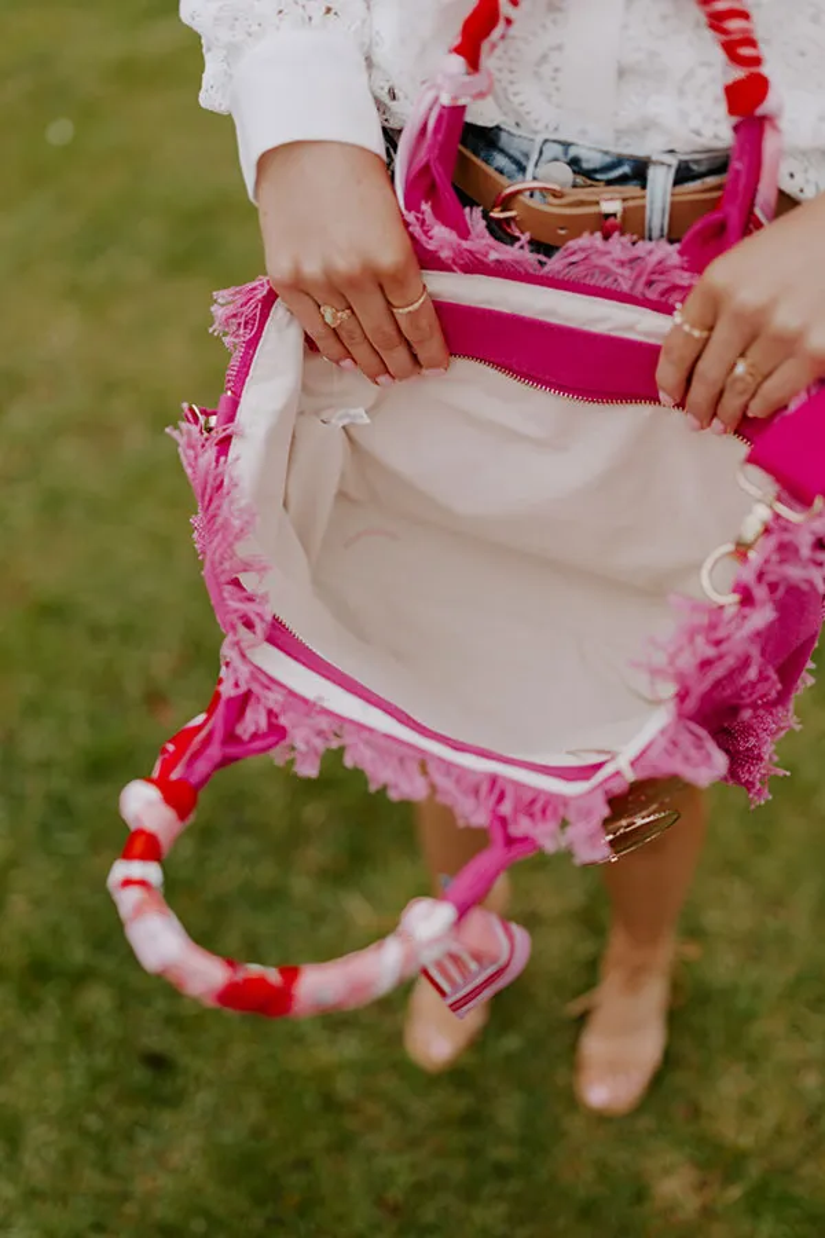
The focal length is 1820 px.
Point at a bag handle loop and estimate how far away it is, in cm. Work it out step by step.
Pixel: (310, 986)
Edge pixels: (124, 854), (516, 974)
Size in pixels = sqrt((516 - 124)^2 + (974 - 854)^2) = 410 px
Real size ≈ 23.1 cm
Depth = focal length * real size / size in pixels = 1820 * 23.1 / 410 = 102.5 cm
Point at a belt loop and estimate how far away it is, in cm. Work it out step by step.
Pixel: (659, 194)
Edge pixels: (655, 240), (666, 151)
Size in pixels = sqrt((666 - 655)^2 + (240 - 151)^2) = 90 px
Real size ≈ 5.5 cm
Depth = focal length * real size / size in pixels = 1820 * 5.5 / 90 = 111.2 cm
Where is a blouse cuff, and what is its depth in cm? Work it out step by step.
Pixel: (303, 96)
Edge pixels: (233, 116), (367, 77)
Size in pixels = sqrt((367 - 233)^2 + (116 - 77)^2) = 140 px
Real size ≈ 8.7 cm
Depth = focal length * real size / size in pixels = 1820 * 8.7 / 140 = 113.1 cm
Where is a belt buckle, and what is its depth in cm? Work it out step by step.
Pixel: (516, 191)
Edge pixels: (495, 220), (552, 182)
Size in pixels = sqrt((552 - 495)^2 + (220 - 182)^2) = 69 px
Real size ≈ 4.4 cm
Depth = focal length * real size / size in pixels = 1820 * 4.4 / 69 = 116.1 cm
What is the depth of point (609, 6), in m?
1.09
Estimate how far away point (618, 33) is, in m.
1.09
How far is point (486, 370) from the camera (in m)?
1.22
